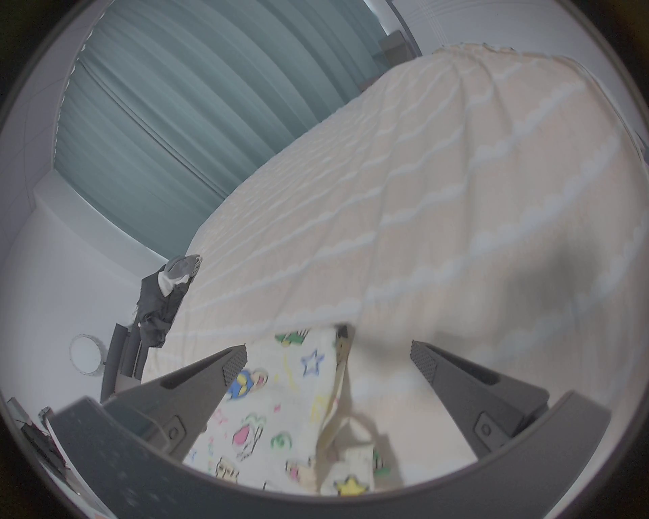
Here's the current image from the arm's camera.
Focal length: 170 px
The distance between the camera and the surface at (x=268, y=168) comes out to 79 centimetres.
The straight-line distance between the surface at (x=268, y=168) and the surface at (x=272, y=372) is 89 centimetres.
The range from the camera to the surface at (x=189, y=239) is 178 centimetres.
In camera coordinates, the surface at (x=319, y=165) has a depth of 41 centimetres.
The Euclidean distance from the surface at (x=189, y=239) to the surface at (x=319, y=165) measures 212 centimetres.
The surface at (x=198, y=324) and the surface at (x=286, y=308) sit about 32 centimetres from each other.
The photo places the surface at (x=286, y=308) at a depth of 22 centimetres.
